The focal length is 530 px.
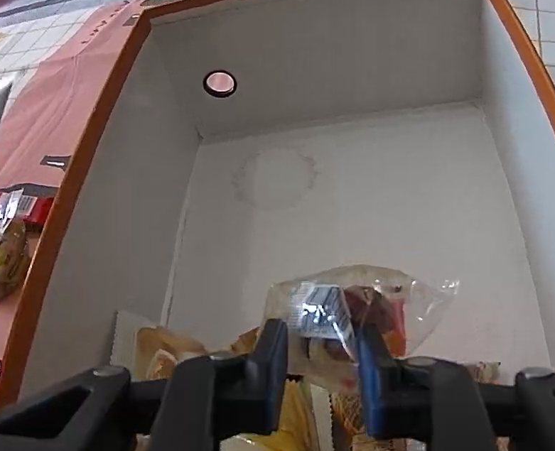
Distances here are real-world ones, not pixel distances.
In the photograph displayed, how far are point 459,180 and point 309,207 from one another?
9.4cm

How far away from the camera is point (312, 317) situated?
141 millimetres

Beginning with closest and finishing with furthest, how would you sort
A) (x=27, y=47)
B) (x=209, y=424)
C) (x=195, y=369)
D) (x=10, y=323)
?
1. (x=209, y=424)
2. (x=195, y=369)
3. (x=10, y=323)
4. (x=27, y=47)

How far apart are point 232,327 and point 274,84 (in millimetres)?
165

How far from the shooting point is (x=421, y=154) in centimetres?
33.3

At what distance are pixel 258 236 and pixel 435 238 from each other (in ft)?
0.349

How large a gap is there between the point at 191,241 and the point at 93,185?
0.100 meters

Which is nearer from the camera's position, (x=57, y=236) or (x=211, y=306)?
(x=57, y=236)

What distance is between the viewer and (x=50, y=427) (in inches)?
3.02

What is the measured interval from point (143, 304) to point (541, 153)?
22.1 cm

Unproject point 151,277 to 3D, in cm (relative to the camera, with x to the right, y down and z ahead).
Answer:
(-7.3, 3.0, 30.2)

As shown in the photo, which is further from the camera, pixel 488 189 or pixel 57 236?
pixel 488 189

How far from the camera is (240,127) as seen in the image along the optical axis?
38.3 centimetres

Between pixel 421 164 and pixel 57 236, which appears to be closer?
pixel 57 236

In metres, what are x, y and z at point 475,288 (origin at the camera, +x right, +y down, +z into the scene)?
(0.105, 0.034, 0.268)

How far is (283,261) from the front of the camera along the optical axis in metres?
0.311

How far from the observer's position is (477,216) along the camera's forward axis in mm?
295

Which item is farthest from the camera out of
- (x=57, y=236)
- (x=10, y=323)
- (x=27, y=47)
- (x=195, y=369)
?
(x=27, y=47)

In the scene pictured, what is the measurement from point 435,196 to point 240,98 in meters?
0.150

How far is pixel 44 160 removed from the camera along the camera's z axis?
1.436 feet

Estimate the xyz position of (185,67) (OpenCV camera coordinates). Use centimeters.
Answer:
(-6.2, -10.5, 34.2)

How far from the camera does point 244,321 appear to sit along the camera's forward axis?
0.294 m

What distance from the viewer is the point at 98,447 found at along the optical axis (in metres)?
0.071
